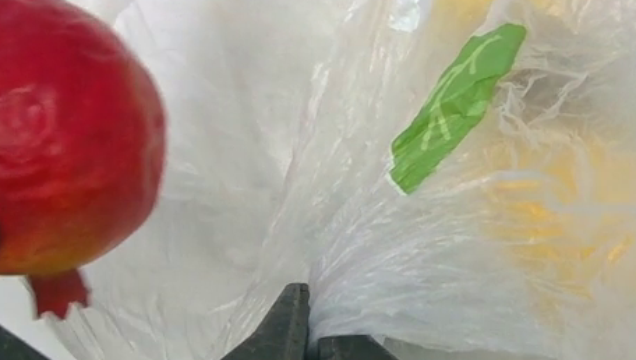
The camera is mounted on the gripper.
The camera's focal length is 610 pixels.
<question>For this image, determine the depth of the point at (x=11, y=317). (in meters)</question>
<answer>0.35</answer>
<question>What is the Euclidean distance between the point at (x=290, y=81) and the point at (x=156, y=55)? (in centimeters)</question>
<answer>9</answer>
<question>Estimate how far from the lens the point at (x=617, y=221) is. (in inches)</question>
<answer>10</answer>
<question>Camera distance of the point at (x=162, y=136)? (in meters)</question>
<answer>0.17</answer>
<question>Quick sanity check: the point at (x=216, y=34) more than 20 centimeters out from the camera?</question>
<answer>Yes.</answer>
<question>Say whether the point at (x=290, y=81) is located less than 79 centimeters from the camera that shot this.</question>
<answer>Yes.</answer>
